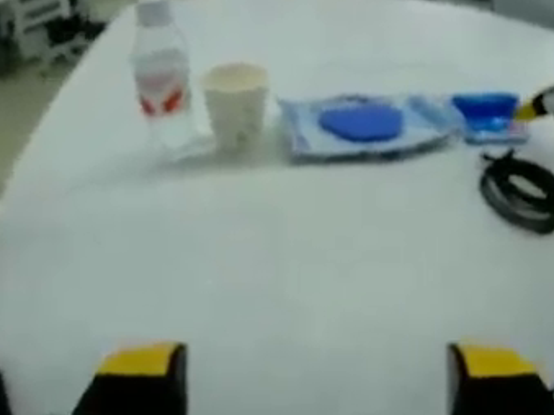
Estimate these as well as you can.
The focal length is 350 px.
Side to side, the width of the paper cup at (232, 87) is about 5.9 centimeters.
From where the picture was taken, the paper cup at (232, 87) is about 32.0 centimeters away.
